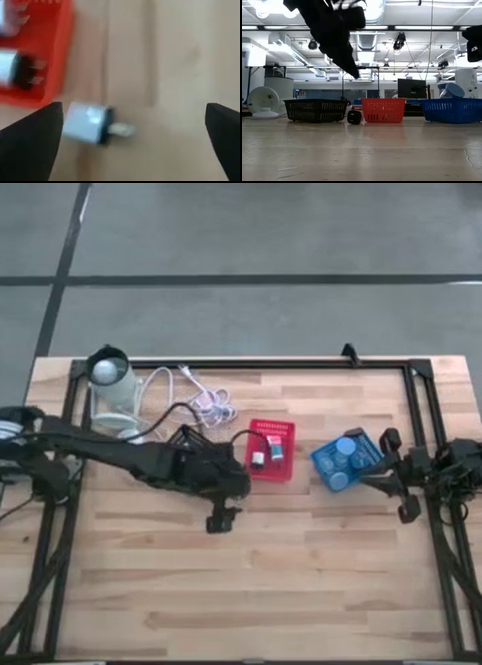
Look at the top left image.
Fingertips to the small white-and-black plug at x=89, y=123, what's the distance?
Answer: approx. 8.3 centimeters
